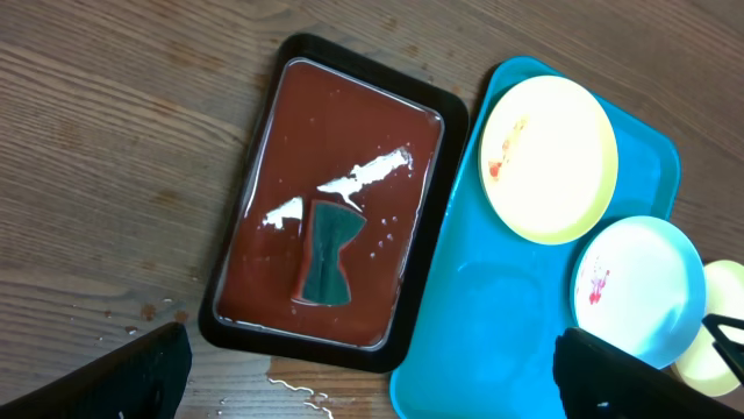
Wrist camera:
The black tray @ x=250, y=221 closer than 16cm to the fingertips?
no

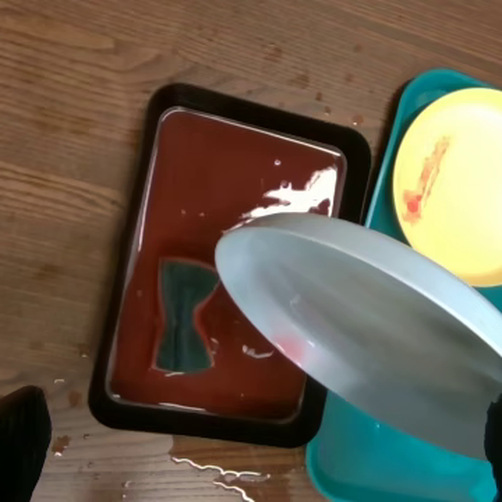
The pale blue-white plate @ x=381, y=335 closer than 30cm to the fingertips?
yes

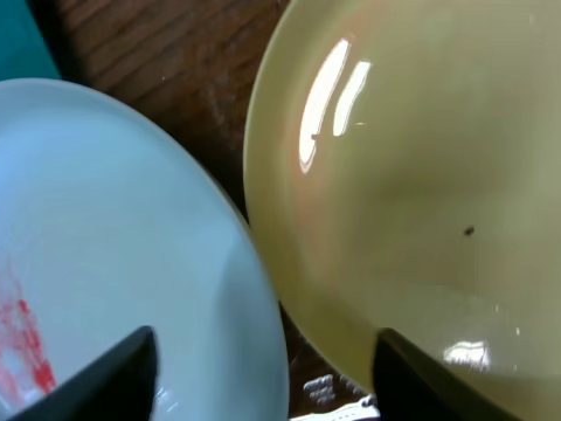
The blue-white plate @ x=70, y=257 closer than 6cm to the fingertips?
no

